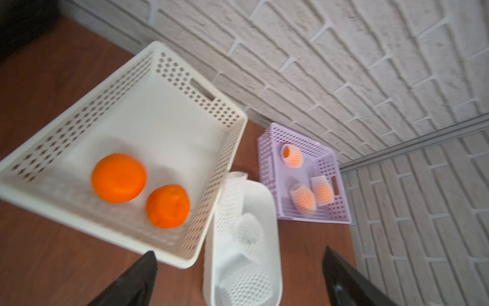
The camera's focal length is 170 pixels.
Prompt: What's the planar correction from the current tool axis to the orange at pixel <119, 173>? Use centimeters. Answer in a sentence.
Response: It's 19.2 cm to the left and 5.6 cm down in the gripper's frame.

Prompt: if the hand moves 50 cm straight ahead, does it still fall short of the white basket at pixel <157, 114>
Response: no

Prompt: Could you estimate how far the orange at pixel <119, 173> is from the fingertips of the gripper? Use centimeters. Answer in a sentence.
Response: I'd put it at 26.3 cm.

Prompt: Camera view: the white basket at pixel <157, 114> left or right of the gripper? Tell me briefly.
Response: Left.

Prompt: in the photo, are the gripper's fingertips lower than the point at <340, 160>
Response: Yes.

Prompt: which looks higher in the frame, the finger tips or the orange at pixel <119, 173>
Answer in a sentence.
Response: The orange at pixel <119, 173> is higher in the frame.

